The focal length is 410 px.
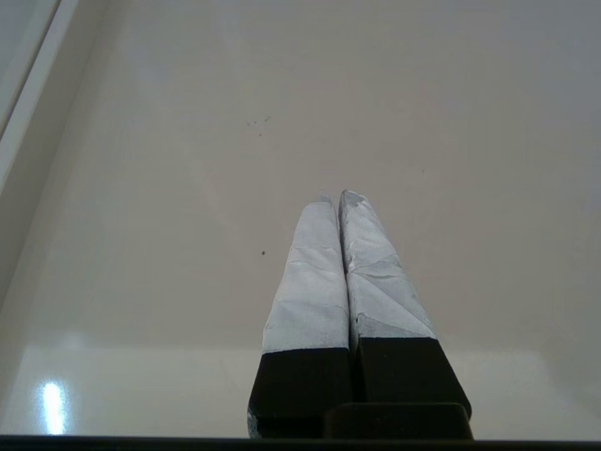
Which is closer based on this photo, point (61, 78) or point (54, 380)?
point (54, 380)

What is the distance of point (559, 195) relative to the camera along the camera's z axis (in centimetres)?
24.2

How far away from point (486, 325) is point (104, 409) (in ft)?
0.671

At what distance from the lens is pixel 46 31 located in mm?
314

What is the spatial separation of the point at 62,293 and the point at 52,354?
35 millimetres

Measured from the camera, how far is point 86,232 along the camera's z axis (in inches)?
10.15

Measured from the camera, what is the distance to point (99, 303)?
235 millimetres

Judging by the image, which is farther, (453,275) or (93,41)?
(93,41)

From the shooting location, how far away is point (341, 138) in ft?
0.902

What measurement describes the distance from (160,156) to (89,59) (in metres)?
0.128

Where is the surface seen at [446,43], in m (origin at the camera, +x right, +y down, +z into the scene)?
(0.109, -0.136, 0.304)

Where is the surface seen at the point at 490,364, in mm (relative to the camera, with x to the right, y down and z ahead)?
(96, 71, 204)

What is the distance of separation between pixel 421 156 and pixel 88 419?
0.797 ft

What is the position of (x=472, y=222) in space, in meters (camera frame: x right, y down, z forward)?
(0.102, -0.002, 0.240)

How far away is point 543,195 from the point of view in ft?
0.799

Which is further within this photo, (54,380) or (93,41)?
(93,41)

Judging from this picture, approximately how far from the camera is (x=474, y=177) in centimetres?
25.3

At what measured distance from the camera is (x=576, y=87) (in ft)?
0.905

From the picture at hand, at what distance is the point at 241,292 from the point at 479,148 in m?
0.176

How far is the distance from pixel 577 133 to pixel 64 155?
1.139 feet

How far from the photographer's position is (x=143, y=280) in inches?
9.42
